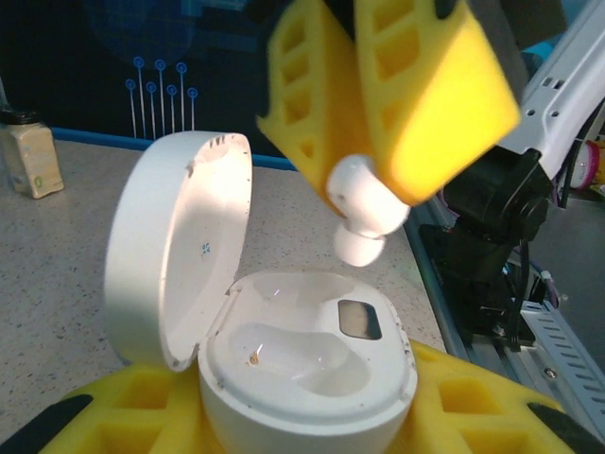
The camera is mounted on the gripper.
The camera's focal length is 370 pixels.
Camera-wise, the case near column 312, row 420 or the point at column 391, row 286, which is closer? The case near column 312, row 420, by the look of it.
Measure the point at column 267, row 410 to the point at column 391, row 286, straight line. Round it. Estimated: 0.36 m.
For this image, determine the depth of the point at column 1, row 165. Round it. Somewhere near 0.51 m.
Compute the norm of the vector from the case near column 312, row 420 to the point at column 421, row 90. Round it. The distance is about 0.06 m.
depth from camera for the point at column 421, row 90
Round it. Somewhere near 0.07 m.
Verify: the point at column 557, row 16 has smaller depth from the camera than the point at column 267, row 410. No.
